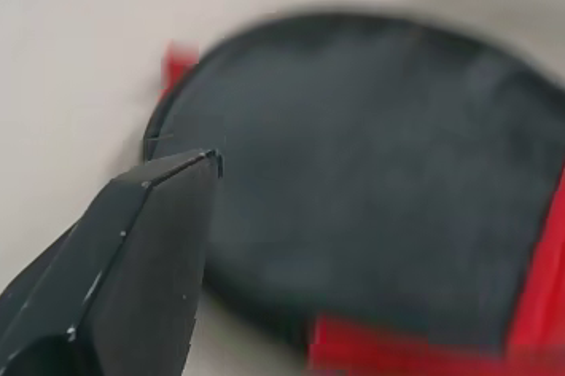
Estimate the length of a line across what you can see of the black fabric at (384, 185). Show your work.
Physical span ≈ 15.8 cm
Edges: (159, 107), (536, 238)
Span in the image = √((536 − 159)² + (238 − 107)²) = 399 px
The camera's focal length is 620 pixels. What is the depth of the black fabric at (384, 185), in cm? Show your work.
Depth = focal length × physical span ÷ span in the image = 620 × 15.8 ÷ 399 = 24.6 cm
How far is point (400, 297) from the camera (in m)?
0.196
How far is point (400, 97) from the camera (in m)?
0.277
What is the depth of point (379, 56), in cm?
30.1
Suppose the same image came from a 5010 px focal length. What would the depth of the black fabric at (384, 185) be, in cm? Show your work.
Depth = focal length × physical span ÷ span in the image = 5010 × 15.8 ÷ 399 = 198.4 cm
